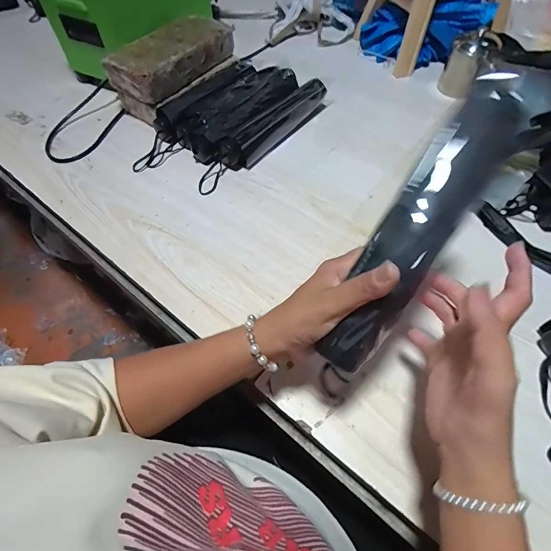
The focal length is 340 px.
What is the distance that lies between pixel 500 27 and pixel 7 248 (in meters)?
1.791

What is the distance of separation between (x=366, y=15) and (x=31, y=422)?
932mm

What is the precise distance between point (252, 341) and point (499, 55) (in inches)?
28.65

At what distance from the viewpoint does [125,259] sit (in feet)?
1.528

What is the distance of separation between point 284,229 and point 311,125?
250mm

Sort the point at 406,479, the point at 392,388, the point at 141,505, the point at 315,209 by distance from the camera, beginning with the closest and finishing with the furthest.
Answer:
the point at 141,505 → the point at 406,479 → the point at 392,388 → the point at 315,209

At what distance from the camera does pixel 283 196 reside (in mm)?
536

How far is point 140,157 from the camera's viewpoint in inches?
22.40

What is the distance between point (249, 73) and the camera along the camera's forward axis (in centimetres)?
64.1

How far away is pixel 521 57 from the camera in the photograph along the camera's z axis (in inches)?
25.01

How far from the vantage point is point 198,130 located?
1.780 ft

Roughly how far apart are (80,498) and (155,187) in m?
0.448

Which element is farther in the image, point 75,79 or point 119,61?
point 75,79

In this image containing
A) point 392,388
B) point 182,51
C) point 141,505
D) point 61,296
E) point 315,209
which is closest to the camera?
point 141,505

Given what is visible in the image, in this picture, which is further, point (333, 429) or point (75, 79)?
point (75, 79)

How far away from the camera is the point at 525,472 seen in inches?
12.97

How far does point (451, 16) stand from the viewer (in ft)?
2.175

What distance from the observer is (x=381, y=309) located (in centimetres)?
25.5

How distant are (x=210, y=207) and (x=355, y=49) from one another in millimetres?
554

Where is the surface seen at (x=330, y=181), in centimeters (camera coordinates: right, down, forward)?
(8.6, -14.8, 53.9)

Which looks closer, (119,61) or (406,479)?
(406,479)

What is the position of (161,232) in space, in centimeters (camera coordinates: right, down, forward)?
(-16.6, -6.3, 49.4)

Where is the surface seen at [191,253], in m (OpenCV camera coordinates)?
(-0.116, -0.030, 0.465)
